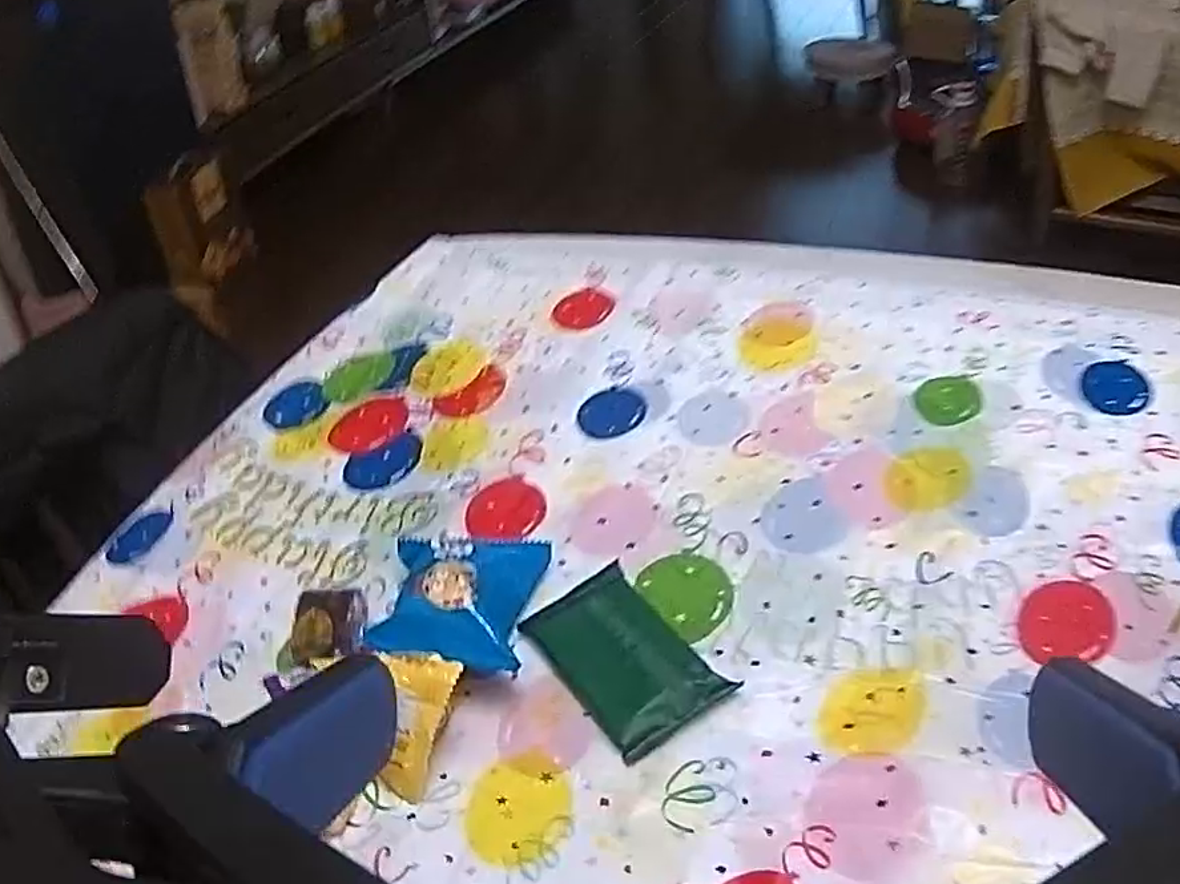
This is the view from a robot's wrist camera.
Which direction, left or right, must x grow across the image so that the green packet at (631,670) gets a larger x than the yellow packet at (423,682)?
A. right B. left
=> A. right
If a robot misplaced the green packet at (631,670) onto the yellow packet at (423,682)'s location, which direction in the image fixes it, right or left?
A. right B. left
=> A. right
